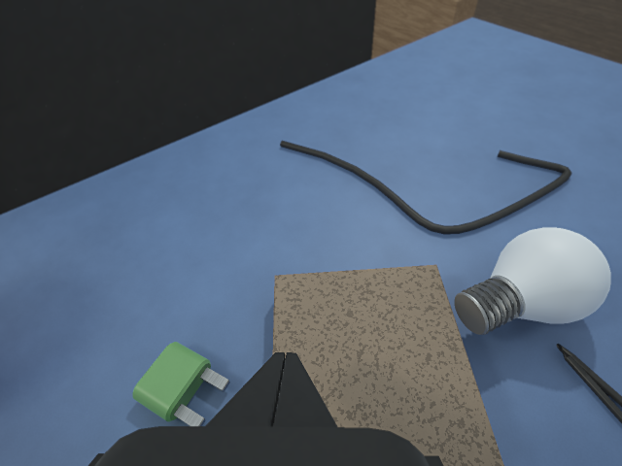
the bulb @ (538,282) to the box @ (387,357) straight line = 0.090 meters.
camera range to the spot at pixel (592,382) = 0.196 meters.
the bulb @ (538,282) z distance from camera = 0.191 meters.
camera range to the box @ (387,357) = 0.190 meters.
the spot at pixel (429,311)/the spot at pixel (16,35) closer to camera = The spot at pixel (429,311).
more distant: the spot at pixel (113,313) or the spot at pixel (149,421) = The spot at pixel (113,313).
